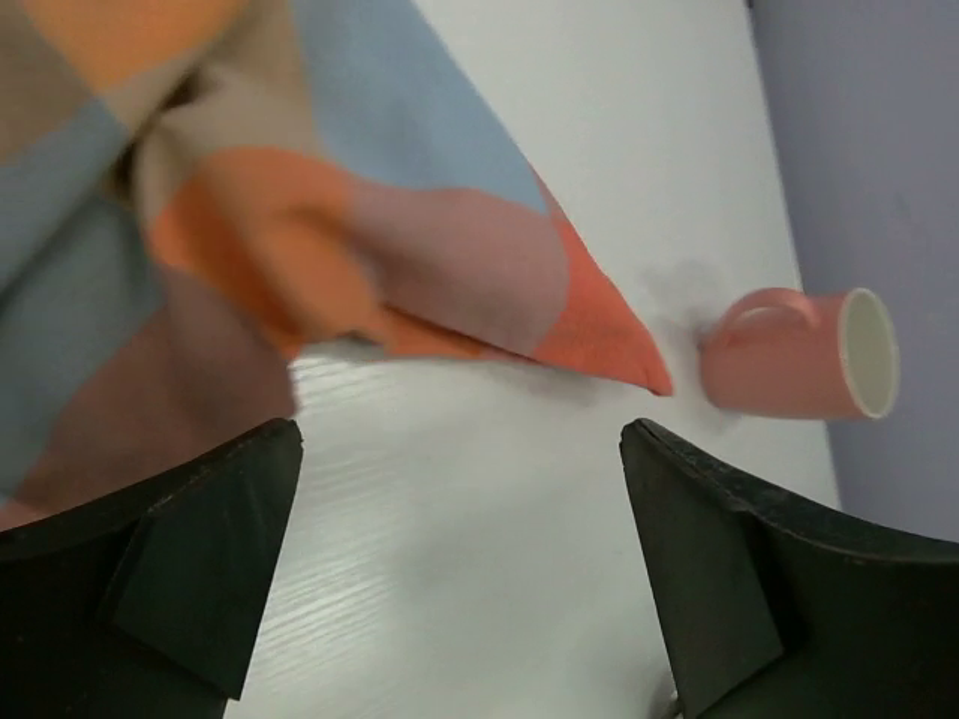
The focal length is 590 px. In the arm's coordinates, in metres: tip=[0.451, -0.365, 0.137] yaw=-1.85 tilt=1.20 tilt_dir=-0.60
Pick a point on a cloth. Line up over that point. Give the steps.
Cloth: pixel (204, 235)
Where the gripper would land: (302, 451)
Error right in the image ~ -0.048 m
Error up in the image ~ 0.070 m
Image right, in the arm's axes = (cos(yaw), sin(yaw)) = (cos(-1.85), sin(-1.85)) = (-0.276, -0.961)
Image up, in the arm's axes = (-sin(yaw), cos(yaw)) = (0.961, -0.276)
Move = error right * image right + error up * image up = -0.048 * (-0.276, -0.961) + 0.070 * (0.961, -0.276) = (0.081, 0.027) m
Target = tip + move = (0.451, -0.365) + (0.081, 0.027) = (0.532, -0.338) m
Distance to move = sqrt(0.081**2 + 0.027**2) = 0.085 m
Lined up before the move (within 0.02 m)? 0.085 >= 0.02, so no
